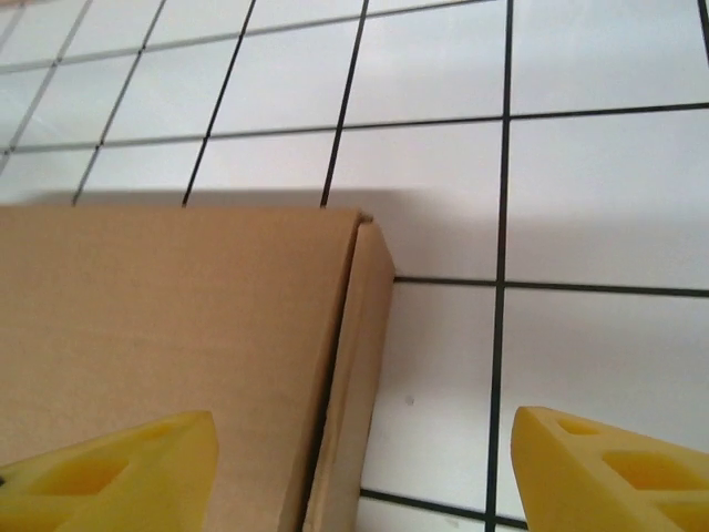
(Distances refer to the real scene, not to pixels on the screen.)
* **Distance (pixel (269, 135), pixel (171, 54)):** 14.7 centimeters
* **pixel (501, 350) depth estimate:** 19.7 centimeters
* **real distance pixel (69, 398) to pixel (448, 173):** 21.0 centimeters
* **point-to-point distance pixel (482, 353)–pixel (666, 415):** 7.3 centimeters
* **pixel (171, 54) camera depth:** 35.9 centimeters
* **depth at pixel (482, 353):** 19.8 centimeters
